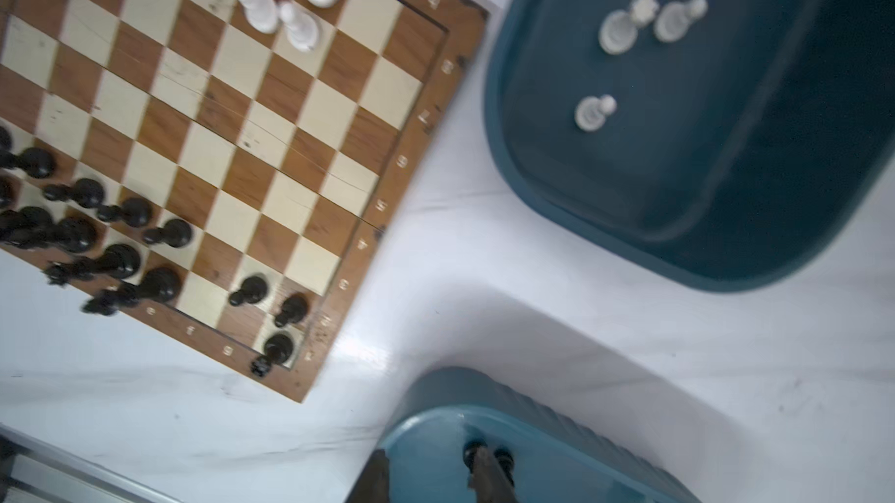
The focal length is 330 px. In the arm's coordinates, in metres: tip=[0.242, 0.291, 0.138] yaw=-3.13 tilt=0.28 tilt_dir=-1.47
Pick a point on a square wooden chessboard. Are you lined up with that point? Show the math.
Square wooden chessboard: pixel (268, 142)
Spot straight below the gripper: (429, 321)
Error right in the picture ≈ -0.089 m
Error up in the picture ≈ 0.103 m
Picture right, in the arm's axes = (cos(yaw), sin(yaw)) = (cos(-3.13), sin(-3.13)) = (-1.000, -0.012)
Picture up, in the arm's axes = (-sin(yaw), cos(yaw)) = (0.012, -1.000)
Move = error right · picture right + error up · picture up = -0.089 · (-1.000, -0.012) + 0.103 · (0.012, -1.000) = (0.090, -0.102) m
Goal = tip + move = (0.242, 0.291) + (0.090, -0.102) = (0.332, 0.189) m
Distance to move = √(0.090² + (-0.102)²) = 0.136 m
Lined up (within 0.02 m)? 0.136 ≥ 0.02, so no
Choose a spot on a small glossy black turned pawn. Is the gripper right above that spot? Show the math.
Small glossy black turned pawn: pixel (133, 212)
Spot straight below the gripper: (429, 321)
Error right in the picture ≈ -0.165 m
Error up in the picture ≈ 0.068 m
Picture right, in the arm's axes = (cos(yaw), sin(yaw)) = (cos(-3.13), sin(-3.13)) = (-1.000, -0.012)
Picture up, in the arm's axes = (-sin(yaw), cos(yaw)) = (0.012, -1.000)
Move = error right · picture right + error up · picture up = -0.165 · (-1.000, -0.012) + 0.068 · (0.012, -1.000) = (0.166, -0.066) m
Goal = tip + move = (0.242, 0.291) + (0.166, -0.066) = (0.408, 0.225) m
Distance to move = √(0.166² + (-0.066)²) = 0.179 m
Lined up (within 0.02 m)? 0.179 ≥ 0.02, so no
